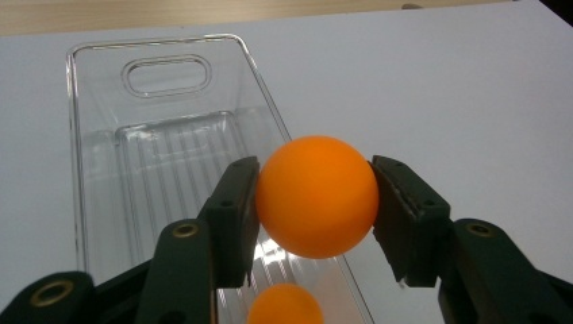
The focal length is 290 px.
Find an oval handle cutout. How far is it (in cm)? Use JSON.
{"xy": [160, 77], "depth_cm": 24.5}
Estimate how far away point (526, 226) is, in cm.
25.0
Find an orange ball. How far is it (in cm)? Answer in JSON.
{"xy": [316, 188], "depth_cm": 7.4}
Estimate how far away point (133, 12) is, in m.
0.312
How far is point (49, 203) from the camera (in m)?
0.186
